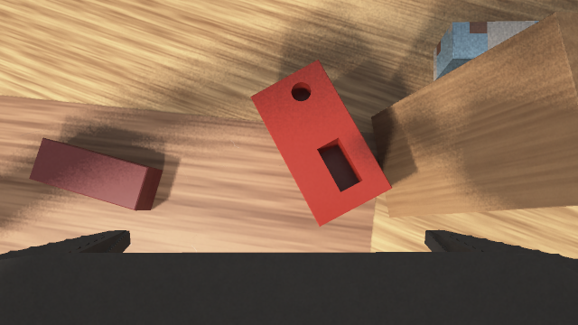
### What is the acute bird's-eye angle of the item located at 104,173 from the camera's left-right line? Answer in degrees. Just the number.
15

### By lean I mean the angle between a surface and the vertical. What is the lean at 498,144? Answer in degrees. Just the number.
24

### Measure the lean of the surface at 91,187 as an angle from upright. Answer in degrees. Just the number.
90

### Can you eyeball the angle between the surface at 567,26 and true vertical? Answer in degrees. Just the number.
66

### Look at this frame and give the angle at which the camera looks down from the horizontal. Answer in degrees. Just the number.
81

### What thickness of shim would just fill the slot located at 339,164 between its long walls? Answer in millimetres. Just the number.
14

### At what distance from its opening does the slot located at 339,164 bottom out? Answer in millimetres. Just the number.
26

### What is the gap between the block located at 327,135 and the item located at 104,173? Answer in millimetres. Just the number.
98

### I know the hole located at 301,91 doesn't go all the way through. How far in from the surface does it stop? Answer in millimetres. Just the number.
17

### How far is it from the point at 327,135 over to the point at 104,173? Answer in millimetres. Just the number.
182

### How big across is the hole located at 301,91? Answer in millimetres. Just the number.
12

